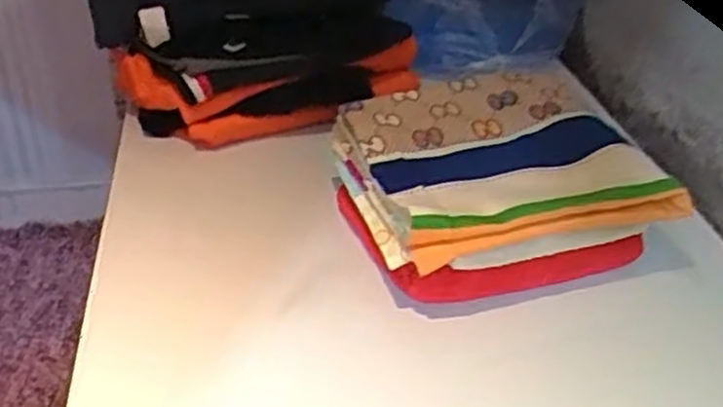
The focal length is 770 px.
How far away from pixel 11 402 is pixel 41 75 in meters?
0.66

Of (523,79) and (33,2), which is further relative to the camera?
(33,2)

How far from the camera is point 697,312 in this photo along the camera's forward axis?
0.66 metres

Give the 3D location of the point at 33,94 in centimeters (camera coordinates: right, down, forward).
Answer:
(-63.5, -21.0, 149.3)

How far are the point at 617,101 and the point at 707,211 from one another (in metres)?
0.28

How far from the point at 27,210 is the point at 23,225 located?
30mm

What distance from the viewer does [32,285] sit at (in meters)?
1.32

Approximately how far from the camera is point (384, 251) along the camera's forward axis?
0.57m

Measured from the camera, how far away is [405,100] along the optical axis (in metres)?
0.69

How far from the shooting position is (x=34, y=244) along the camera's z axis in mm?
1420

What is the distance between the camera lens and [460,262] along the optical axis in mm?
557

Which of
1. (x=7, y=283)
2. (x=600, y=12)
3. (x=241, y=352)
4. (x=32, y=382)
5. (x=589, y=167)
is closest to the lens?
(x=589, y=167)

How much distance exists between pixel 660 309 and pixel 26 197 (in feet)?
3.82

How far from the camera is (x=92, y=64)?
145.0 centimetres

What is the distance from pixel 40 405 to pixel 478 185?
81.6 centimetres

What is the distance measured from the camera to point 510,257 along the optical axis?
0.58 m

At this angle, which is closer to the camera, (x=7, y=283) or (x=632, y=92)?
(x=632, y=92)

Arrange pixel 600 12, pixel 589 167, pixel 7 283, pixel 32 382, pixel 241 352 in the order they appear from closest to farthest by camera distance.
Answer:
pixel 589 167, pixel 241 352, pixel 600 12, pixel 32 382, pixel 7 283

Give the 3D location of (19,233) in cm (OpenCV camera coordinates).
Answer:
(-63.4, 5.5, 143.3)

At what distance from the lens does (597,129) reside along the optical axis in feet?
2.19

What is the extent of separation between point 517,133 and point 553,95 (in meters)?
0.07

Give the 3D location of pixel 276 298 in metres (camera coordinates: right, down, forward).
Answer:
(-0.079, 0.088, 0.716)

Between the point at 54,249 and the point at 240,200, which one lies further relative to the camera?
the point at 54,249
